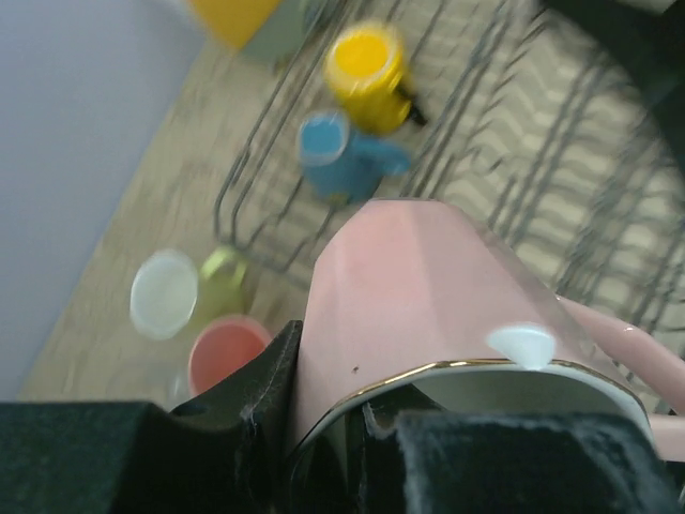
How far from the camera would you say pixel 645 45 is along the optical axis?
407 mm

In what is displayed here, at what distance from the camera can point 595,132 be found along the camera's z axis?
429 mm

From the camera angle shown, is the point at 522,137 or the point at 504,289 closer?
the point at 504,289

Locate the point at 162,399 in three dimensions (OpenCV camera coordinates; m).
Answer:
(-0.235, 0.176, 0.522)

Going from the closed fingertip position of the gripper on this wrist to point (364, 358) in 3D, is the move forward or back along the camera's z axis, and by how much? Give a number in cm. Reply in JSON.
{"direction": "back", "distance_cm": 6.0}

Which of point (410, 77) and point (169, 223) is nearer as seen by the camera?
point (410, 77)

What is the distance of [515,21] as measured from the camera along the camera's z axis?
1.565 feet

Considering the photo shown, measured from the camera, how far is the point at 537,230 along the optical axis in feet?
1.400

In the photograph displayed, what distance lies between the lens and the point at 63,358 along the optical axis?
0.584 metres

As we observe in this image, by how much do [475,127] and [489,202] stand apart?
9.0 cm

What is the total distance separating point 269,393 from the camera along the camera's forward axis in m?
0.083

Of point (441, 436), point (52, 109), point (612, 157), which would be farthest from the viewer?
point (52, 109)

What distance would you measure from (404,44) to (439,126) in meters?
0.125

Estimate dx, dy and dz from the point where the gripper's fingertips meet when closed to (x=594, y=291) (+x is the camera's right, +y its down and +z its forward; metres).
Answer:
(0.247, 0.005, 0.252)

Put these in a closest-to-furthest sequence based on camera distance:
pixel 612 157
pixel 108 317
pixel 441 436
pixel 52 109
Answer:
pixel 441 436 → pixel 612 157 → pixel 52 109 → pixel 108 317

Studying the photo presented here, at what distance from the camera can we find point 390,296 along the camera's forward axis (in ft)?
0.337

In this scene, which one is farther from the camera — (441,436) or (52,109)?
(52,109)

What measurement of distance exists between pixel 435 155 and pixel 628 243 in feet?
0.705

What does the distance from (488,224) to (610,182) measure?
125 mm

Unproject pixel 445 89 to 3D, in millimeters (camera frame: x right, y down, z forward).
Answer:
(115, -201, 487)

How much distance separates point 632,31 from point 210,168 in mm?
509

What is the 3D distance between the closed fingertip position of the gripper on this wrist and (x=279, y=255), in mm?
372

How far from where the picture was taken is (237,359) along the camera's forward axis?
0.432 m

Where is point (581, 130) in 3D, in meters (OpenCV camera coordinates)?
(0.246, -0.137, 0.433)

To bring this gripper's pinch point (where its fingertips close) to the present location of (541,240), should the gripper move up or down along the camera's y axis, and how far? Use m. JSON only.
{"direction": "up", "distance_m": 0.046}

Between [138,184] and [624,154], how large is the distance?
61.4cm

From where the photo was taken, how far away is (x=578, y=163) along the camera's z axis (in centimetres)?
42.8
